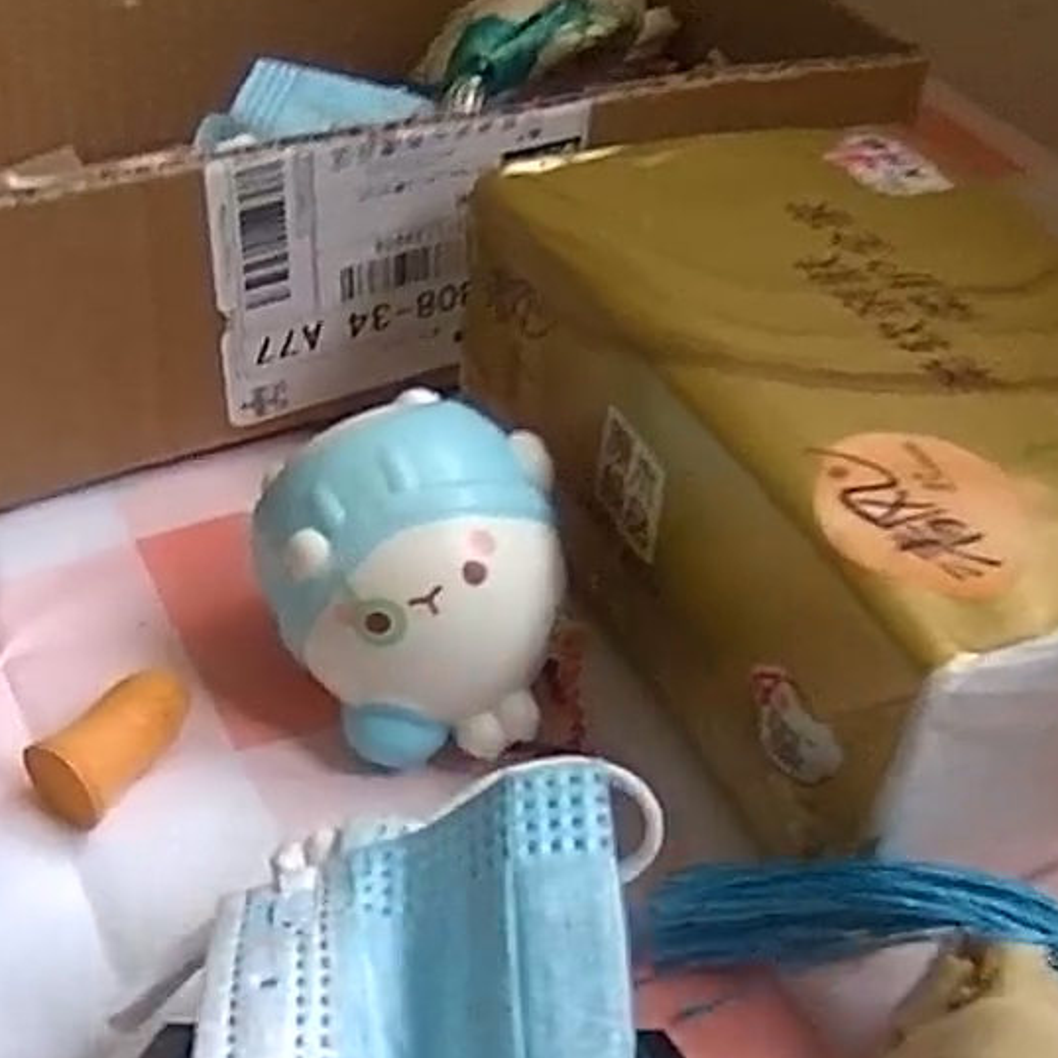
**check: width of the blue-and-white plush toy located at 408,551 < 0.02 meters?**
no

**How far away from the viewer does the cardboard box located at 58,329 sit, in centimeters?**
24 centimeters

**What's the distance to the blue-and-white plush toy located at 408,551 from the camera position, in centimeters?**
21 centimeters

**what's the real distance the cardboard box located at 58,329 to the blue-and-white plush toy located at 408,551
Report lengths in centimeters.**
8 centimeters

